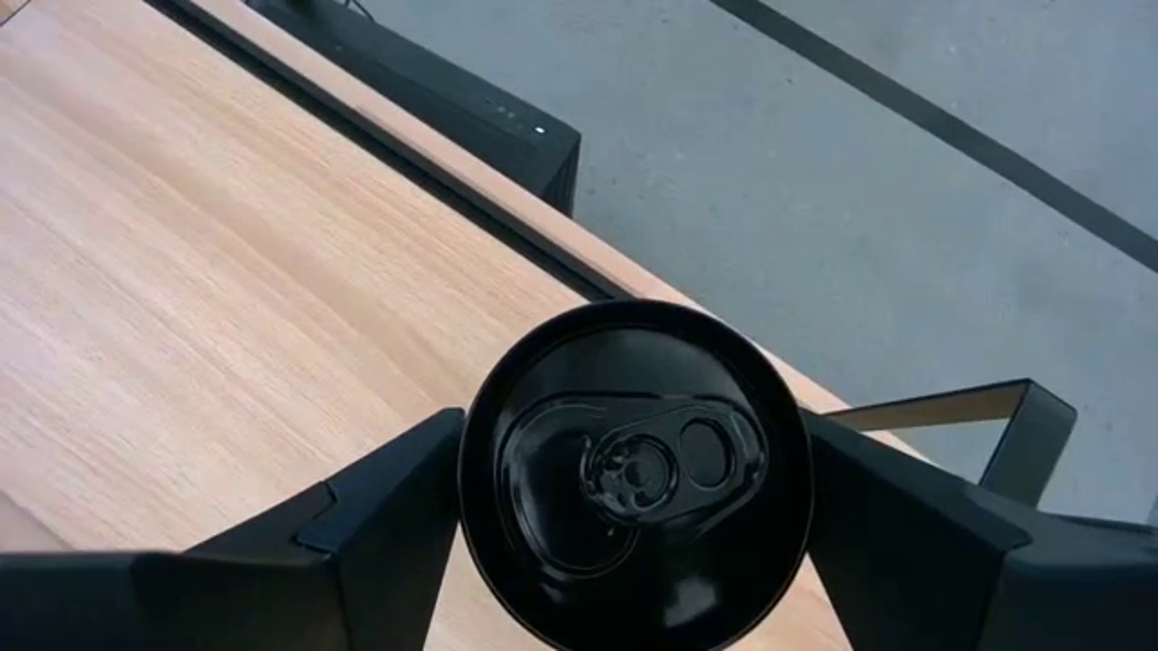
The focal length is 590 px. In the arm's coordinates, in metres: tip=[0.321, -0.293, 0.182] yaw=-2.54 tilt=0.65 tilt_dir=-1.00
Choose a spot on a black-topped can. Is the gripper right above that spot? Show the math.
Black-topped can: at (634, 474)
Where the gripper would land: (631, 427)
Gap right in the picture ≈ -0.002 m
Gap up in the picture ≈ -0.010 m
Picture right, in the arm's axes = (cos(yaw), sin(yaw)) = (cos(-2.54), sin(-2.54)) = (-0.824, -0.566)
Picture up, in the arm's axes = (-sin(yaw), cos(yaw)) = (0.566, -0.824)
Move = gap right × picture right + gap up × picture up = -0.002 × (-0.824, -0.566) + (-0.010) × (0.566, -0.824) = (-0.004, 0.009) m
Goal = tip + move = (0.321, -0.293) + (-0.004, 0.009) = (0.317, -0.284) m
Length of the move = √((-0.004)² + 0.009²) = 0.010 m
Lined up (within 0.02 m)? 0.010 < 0.02, so yes
